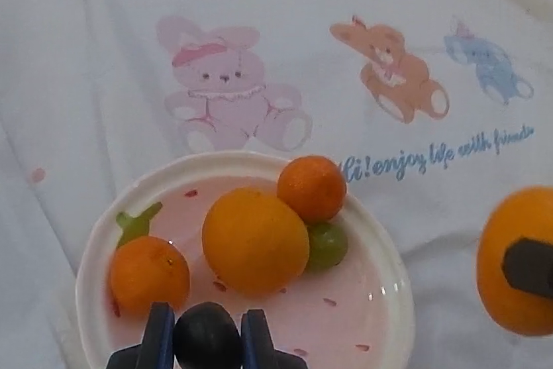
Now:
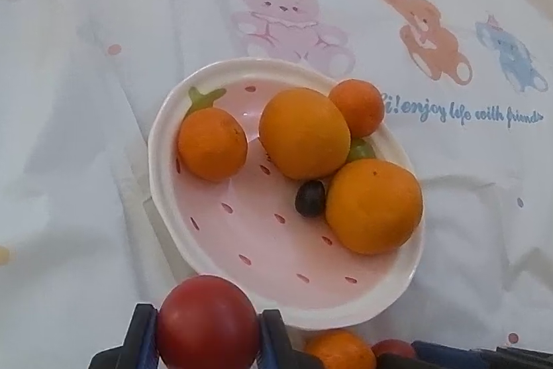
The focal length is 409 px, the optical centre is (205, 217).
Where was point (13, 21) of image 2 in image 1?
out of view
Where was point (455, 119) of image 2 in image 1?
[437, 164]
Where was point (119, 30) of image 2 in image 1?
[41, 148]
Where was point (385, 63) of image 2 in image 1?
[347, 117]
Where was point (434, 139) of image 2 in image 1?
[414, 197]
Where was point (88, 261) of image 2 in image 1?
out of view
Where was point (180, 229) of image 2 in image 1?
out of view
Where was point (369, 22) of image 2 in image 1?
[324, 70]
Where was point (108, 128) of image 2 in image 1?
[39, 275]
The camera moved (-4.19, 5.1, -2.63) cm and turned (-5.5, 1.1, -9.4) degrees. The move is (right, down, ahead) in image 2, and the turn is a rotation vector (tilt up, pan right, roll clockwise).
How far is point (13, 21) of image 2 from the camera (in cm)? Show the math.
Match in image 1: out of view, so can't triangulate
Depth by eye ≈ 26.0 cm
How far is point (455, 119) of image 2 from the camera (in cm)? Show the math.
Match in image 1: (437, 164)
Lens distortion: too large to triangulate
Depth by eye ≈ 32.6 cm
